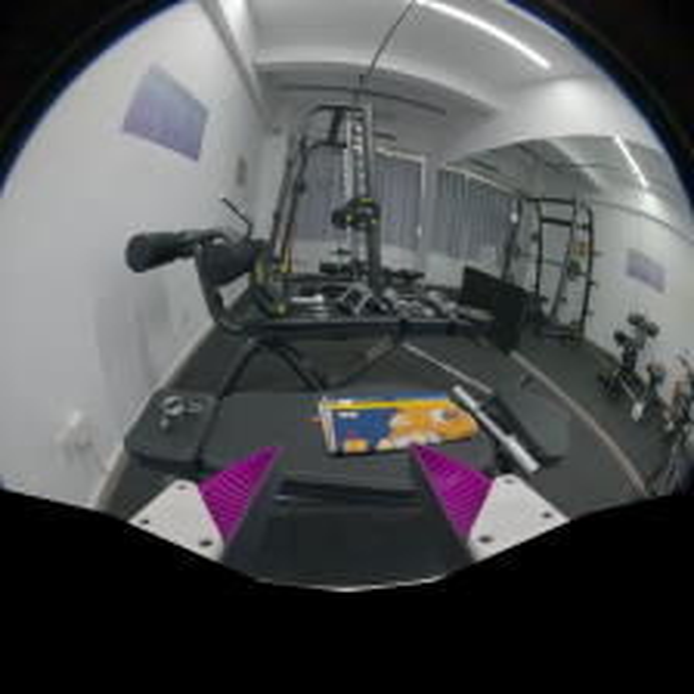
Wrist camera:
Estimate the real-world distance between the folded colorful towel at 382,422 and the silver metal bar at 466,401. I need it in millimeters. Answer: approx. 353 millimetres
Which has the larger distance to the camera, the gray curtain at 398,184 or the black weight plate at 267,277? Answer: the gray curtain
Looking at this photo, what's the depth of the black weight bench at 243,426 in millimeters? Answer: approx. 585 millimetres
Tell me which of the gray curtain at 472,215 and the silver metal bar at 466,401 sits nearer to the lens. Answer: the silver metal bar
